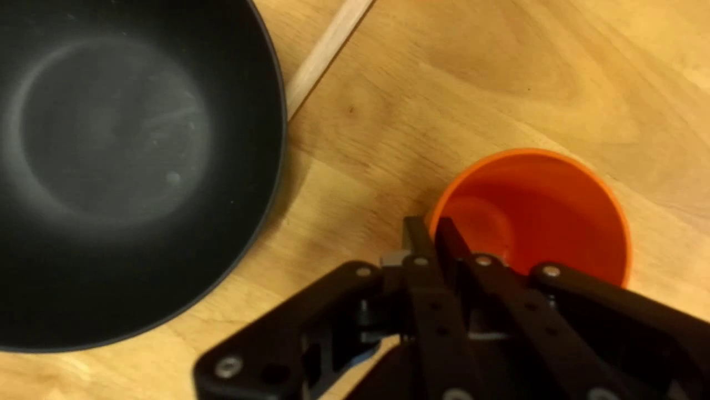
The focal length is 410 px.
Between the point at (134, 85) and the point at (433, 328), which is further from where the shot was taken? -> point at (134, 85)
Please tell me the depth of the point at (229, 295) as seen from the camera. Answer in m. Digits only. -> 0.226
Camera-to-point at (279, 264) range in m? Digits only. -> 0.228
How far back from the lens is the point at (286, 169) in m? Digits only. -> 0.224
